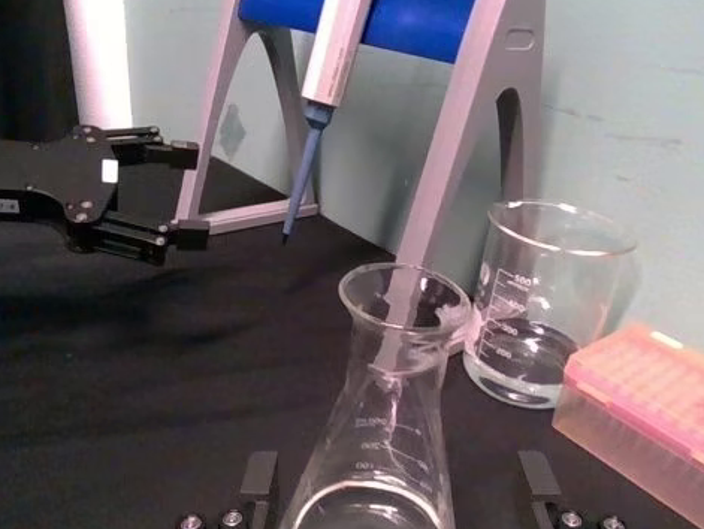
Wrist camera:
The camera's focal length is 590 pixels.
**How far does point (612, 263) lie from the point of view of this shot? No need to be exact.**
0.34 meters

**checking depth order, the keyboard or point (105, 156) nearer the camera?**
not in the image

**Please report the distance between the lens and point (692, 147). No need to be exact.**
0.36 meters

